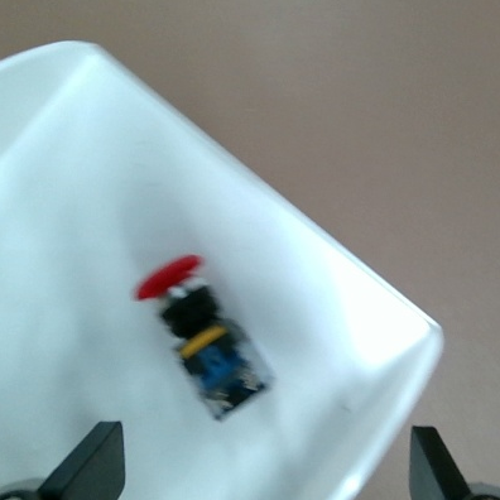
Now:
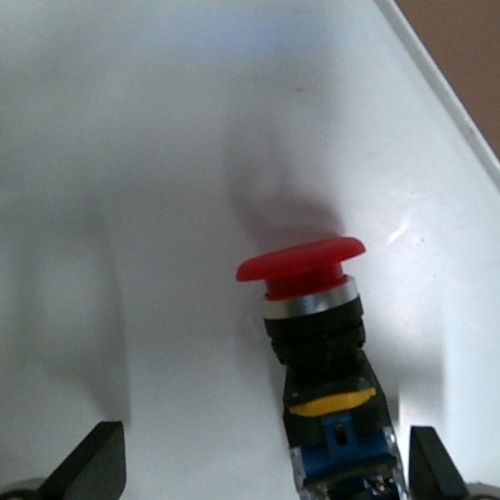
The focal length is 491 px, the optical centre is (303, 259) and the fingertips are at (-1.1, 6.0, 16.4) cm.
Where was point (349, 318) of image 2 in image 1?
[201, 296]
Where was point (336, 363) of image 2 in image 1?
[199, 322]
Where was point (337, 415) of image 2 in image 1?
[206, 349]
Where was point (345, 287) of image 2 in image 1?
[195, 280]
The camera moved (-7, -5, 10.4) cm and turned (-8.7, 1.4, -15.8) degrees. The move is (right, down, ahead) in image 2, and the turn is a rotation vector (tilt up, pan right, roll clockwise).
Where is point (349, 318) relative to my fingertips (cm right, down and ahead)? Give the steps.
Same point in image 1: (201, 296)
Lens distortion: small
Without the rotation = (201, 296) rotated by (8.7, -1.4, 15.8) degrees = (192, 191)
Parallax in x = 192 - 349 = -157 px
Pixels from centre = 192 - 303 = -111 px
Depth = (focal length * move right - pixels from centre * move ahead) / parallax = (491 * (-7) - (-111) * 10.4) / (-157) = (-3437 - (-1154.4)) / (-157) = -2282.6 / (-157) = 14.5 cm
Right of the camera = (x - centre x) * depth / focal length = (349 - 303) * 14.5 / 491 = 1.4 cm
Down from the camera = (y - centre y) * depth / focal length = (318 - 259) * 14.5 / 491 = 1.7 cm
From the fingertips = (right, down, depth) - fingertips = (1.4, 1.7, 14.5) - (-1.1, 6.0, 16.4) = (2.5, -4.3, -1.9) cm
Between the fingers? no
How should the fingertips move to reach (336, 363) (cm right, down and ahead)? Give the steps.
Same point in image 1: (199, 322)
Lens distortion: small
Without the rotation = (199, 322) rotated by (8.7, -1.4, 15.8) degrees = (184, 216)
Parallax in x = 184 - 336 = -152 px
Pixels from centre = 184 - 303 = -119 px
Depth = (focal length * move right - pixels from centre * move ahead) / parallax = (491 * (-7) - (-119) * 10.4) / (-152) = (-3437 - (-1237.6)) / (-152) = -2199.4 / (-152) = 14.5 cm
Right of the camera = (x - centre x) * depth / focal length = (336 - 303) * 14.5 / 491 = 1.0 cm
Down from the camera = (y - centre y) * depth / focal length = (363 - 259) * 14.5 / 491 = 3.1 cm
From the fingertips = (right, down, depth) - fingertips = (1.0, 3.1, 14.5) - (-1.1, 6.0, 16.4) = (2.1, -2.9, -1.9) cm
Between the fingers? no
